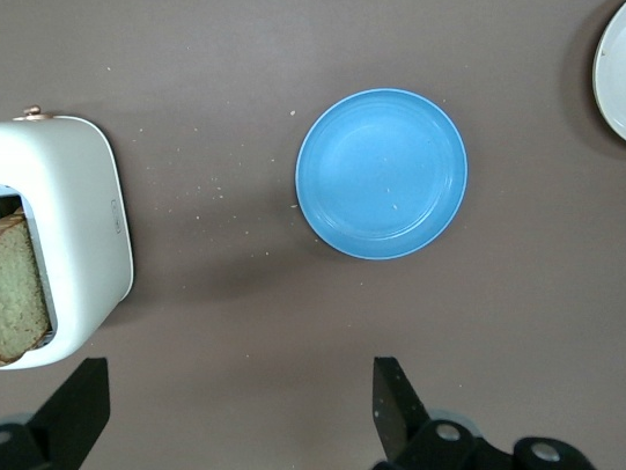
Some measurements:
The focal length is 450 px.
depth from camera for the toaster -> 37.6 centimetres from the camera.
Compute the depth of the blue plate in camera coordinates. -> Around 53.2 centimetres.
What's the actual width across the blue plate? -> I'd say 19.8 centimetres.
